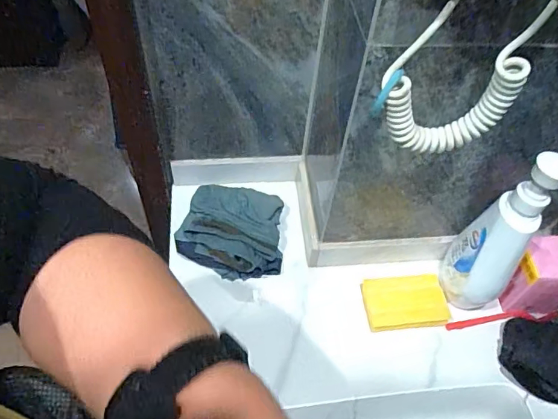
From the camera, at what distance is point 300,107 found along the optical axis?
65.7cm

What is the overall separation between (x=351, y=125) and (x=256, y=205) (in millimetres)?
230

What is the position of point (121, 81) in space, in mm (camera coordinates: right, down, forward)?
(-201, -164, 596)

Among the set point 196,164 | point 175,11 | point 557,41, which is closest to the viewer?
point 557,41

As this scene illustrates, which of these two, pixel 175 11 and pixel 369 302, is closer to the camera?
pixel 175 11

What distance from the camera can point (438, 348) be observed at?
0.600m

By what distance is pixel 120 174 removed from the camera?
0.714 metres

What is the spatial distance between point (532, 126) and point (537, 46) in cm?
11.6

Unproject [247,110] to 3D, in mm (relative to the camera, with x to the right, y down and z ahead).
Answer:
(-45, -139, 655)

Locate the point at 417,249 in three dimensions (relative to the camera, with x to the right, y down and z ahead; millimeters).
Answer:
(197, 56, 654)

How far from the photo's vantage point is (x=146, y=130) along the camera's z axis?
663 millimetres

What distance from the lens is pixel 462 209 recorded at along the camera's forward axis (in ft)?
2.032

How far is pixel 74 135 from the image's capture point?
655 millimetres

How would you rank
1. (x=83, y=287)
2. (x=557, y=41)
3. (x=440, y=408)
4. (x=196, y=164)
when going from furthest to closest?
(x=196, y=164) > (x=440, y=408) > (x=557, y=41) > (x=83, y=287)

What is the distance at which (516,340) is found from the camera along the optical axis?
1.950 ft

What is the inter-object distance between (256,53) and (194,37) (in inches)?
3.05

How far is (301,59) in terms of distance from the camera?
0.591 m

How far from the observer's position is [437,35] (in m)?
0.395

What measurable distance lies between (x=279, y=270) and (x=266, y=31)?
12.34 inches

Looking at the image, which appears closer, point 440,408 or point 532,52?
point 532,52

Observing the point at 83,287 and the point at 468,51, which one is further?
the point at 468,51

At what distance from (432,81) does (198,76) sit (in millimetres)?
301

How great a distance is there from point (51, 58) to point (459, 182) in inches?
20.15
